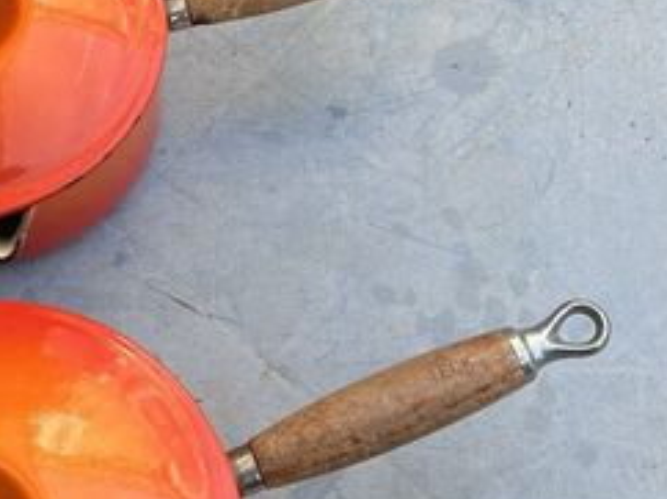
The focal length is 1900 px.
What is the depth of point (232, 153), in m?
0.982
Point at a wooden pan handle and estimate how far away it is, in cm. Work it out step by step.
Position in the image: (412, 401)
Opposite edges: (235, 472), (604, 318)
Span in the image = √((604 − 235)² + (472 − 318)²) = 400 px
True span ≈ 17.0 cm
Distance from the camera = focal length × true span / span in the image = 1900 × 17.0 / 400 = 80.8 cm
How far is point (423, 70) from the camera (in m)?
1.005
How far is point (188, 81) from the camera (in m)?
1.011
